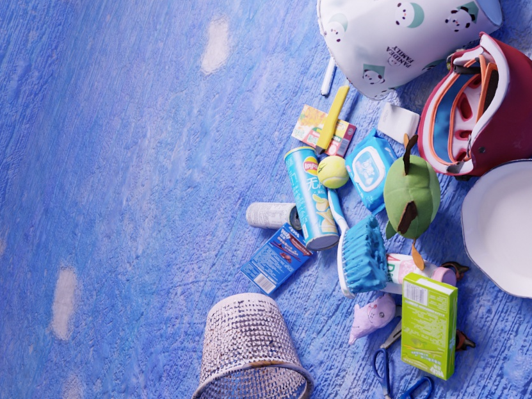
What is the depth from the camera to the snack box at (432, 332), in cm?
92.1
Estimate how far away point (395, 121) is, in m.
1.062
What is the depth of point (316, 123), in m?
1.236
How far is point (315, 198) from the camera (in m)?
1.162
